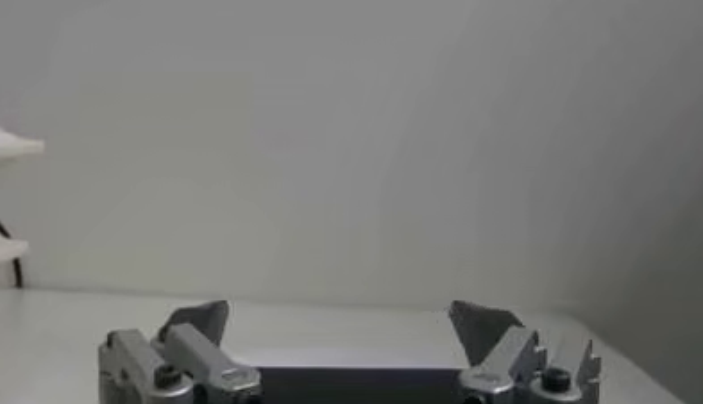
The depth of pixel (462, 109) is 651 mm.
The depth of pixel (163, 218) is 646 mm.
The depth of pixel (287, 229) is 659 mm.
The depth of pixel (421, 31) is 633 mm.
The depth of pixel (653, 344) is 719 mm.
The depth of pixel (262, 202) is 652 mm.
